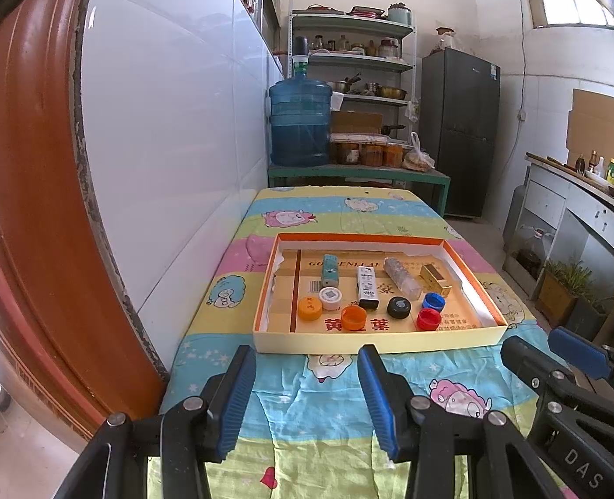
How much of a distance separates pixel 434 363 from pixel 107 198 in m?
0.349

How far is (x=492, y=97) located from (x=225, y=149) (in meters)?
2.248

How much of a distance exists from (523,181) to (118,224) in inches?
95.30

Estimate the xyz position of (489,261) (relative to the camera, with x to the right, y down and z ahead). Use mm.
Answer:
(1199, 44, 1471)

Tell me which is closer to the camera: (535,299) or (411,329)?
(411,329)

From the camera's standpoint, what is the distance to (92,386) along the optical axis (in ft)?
0.441

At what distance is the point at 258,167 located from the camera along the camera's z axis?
86.1cm

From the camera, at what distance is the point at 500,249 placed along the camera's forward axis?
163.2cm

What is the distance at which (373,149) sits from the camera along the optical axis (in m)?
1.116

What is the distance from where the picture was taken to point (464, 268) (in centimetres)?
36.7

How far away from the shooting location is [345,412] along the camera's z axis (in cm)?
20.4

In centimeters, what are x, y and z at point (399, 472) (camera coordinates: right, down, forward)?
(7.4, 17.4, 14.8)

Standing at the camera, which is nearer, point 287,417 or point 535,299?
point 287,417

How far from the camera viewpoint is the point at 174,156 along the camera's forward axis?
0.922 feet

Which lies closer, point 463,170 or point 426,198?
point 463,170

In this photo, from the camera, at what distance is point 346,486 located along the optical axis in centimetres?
14.2

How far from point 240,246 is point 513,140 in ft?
7.810

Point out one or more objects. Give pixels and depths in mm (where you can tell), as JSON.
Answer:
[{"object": "desk", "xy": [311, 457], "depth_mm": 166}, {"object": "white tiled wall", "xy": [171, 150], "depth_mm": 272}, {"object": "shallow cardboard tray", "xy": [377, 341]}, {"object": "blue water jug", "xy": [299, 122]}]
